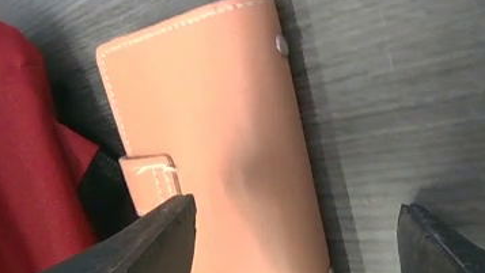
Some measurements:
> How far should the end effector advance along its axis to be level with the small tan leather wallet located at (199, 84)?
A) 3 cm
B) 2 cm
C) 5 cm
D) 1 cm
A
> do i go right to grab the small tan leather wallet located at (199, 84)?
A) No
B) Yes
A
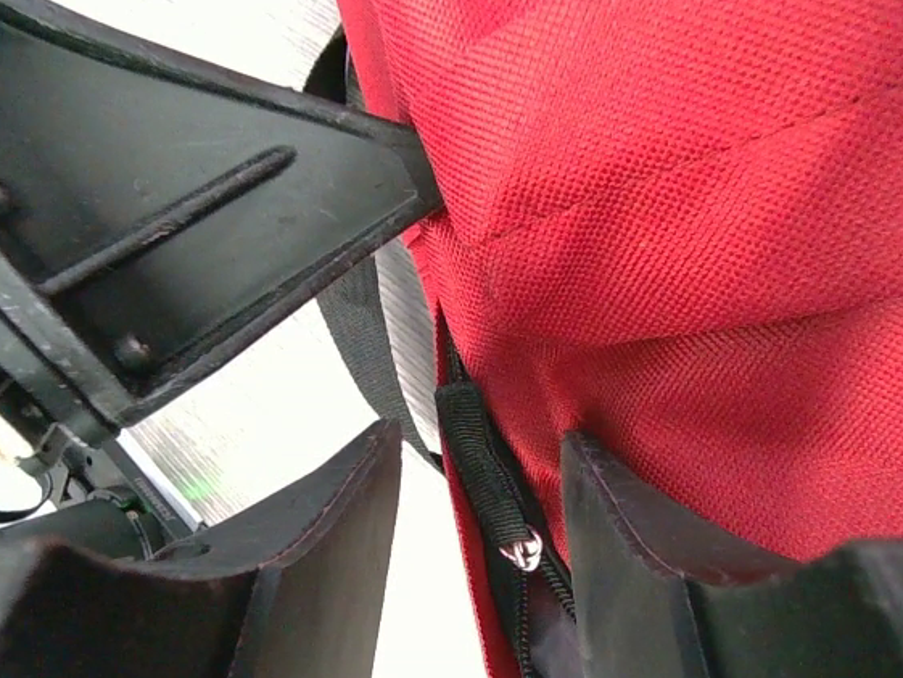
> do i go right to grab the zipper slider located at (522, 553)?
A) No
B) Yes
B
